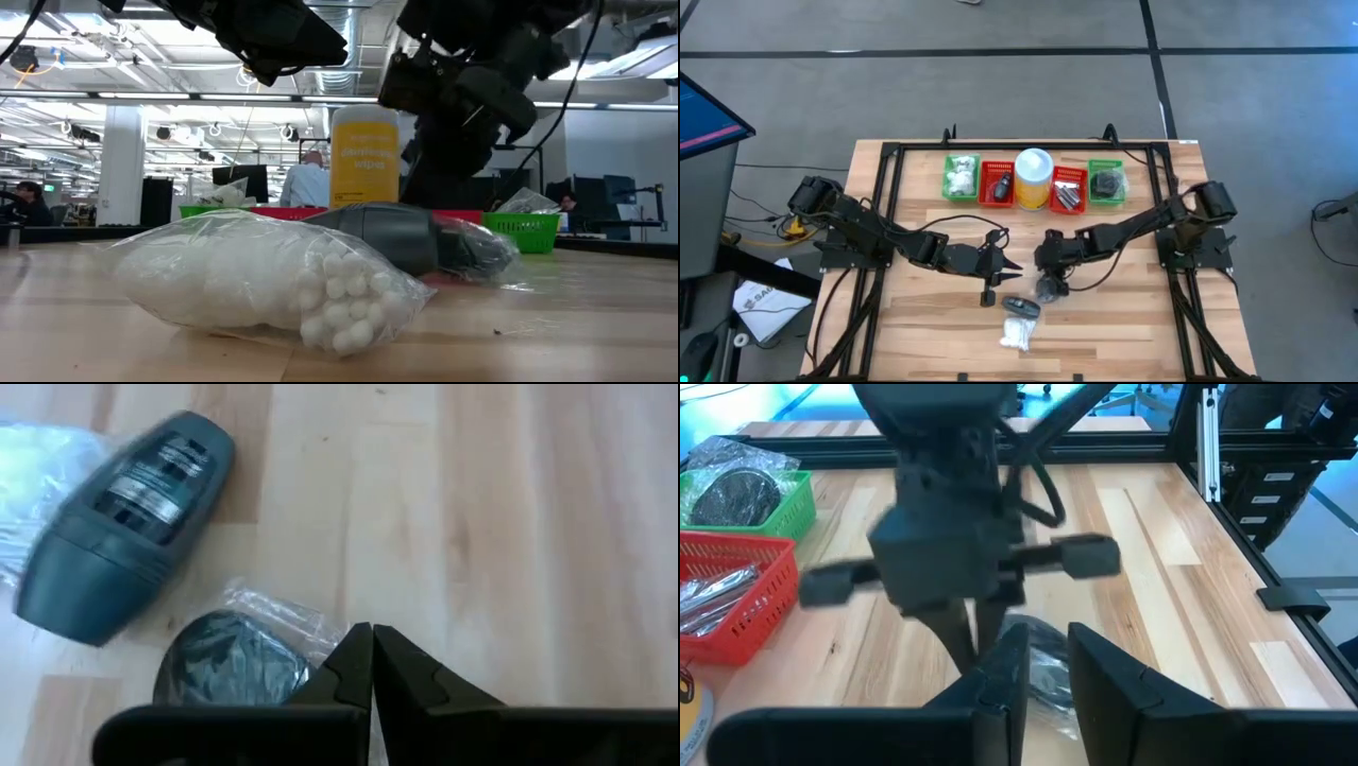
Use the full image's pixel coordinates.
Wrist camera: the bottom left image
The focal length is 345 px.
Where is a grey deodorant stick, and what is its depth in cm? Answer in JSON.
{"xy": [118, 544], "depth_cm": 12.4}
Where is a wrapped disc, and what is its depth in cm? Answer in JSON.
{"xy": [236, 672], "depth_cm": 14.1}
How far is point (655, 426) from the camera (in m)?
0.16
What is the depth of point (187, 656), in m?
0.14
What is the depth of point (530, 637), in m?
0.14
